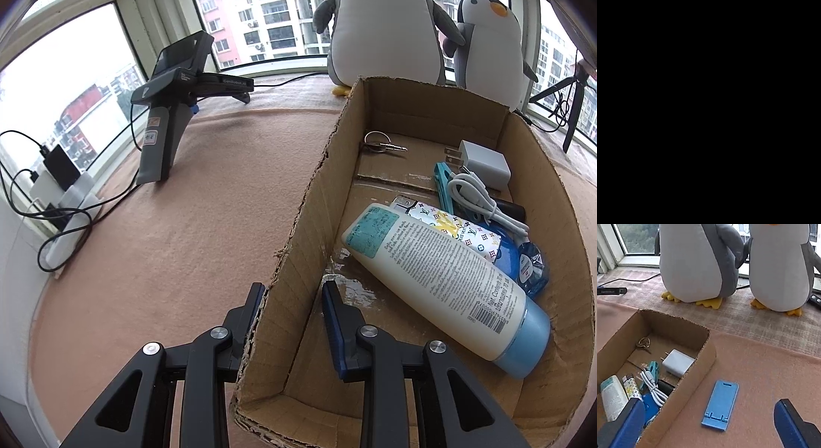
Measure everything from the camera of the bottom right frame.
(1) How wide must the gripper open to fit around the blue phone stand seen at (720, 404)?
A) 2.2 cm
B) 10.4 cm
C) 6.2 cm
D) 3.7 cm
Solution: D)
